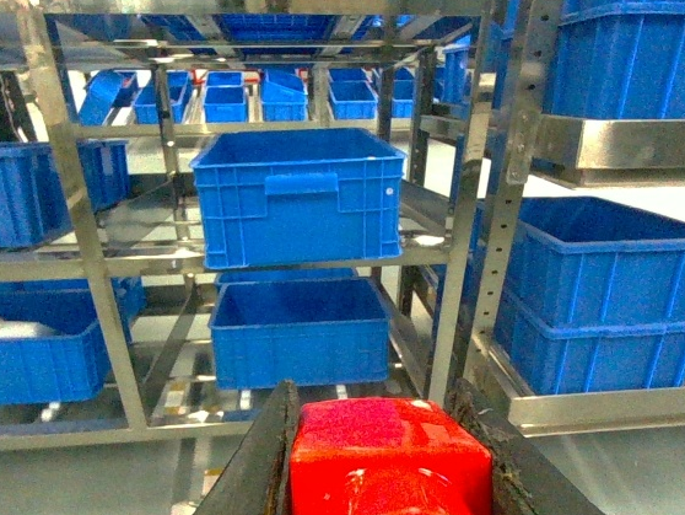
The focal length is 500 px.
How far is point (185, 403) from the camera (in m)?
1.488
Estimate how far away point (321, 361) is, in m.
1.159
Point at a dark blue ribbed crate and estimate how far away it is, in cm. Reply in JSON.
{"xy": [605, 357], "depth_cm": 99.1}
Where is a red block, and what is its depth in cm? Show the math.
Position in the image: (392, 482)
Edges: (291, 484), (490, 484)
Span in pixels = 490 - 291 = 199 px
Real span: about 2.9 cm
Depth = focal length * real span / span in pixels = 500 * 2.9 / 199 = 7.3 cm
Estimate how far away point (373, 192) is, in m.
0.746
